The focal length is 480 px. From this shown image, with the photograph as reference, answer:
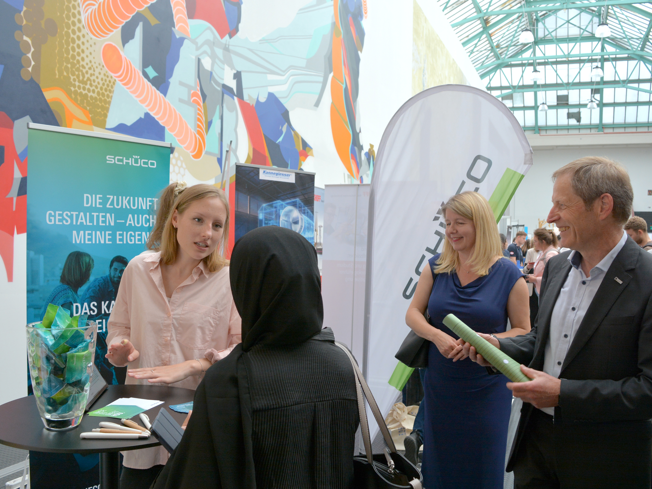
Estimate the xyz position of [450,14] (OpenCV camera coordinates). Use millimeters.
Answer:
(3647, -6758, 14323)

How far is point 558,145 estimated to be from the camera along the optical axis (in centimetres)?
2384

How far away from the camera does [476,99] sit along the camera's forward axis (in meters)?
2.83

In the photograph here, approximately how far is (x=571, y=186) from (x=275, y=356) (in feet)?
3.24

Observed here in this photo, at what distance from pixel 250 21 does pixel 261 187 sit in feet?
6.67

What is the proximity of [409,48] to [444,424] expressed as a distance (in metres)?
7.93

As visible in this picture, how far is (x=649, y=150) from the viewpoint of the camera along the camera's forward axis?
2297 centimetres

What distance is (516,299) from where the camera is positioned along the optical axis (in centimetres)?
210

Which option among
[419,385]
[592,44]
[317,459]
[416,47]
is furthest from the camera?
[592,44]

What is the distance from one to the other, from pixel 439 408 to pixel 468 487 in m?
0.33

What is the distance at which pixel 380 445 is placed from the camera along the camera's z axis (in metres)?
3.41

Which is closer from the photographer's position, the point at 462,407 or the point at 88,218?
the point at 462,407

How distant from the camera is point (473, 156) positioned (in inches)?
111

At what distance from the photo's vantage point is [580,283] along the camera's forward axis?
1472mm

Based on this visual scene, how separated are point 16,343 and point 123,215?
1.03 metres

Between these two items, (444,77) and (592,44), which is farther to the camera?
(592,44)

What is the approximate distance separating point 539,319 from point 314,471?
94 cm

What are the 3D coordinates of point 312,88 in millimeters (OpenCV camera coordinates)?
(-155, -1837, 5689)

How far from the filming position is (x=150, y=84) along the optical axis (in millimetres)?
3411

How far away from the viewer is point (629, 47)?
2082 cm

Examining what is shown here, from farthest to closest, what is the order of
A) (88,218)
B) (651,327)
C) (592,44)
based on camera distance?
(592,44), (88,218), (651,327)

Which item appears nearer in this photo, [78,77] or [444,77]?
[78,77]

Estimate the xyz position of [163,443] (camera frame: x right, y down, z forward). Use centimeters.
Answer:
(-39, 48, 115)
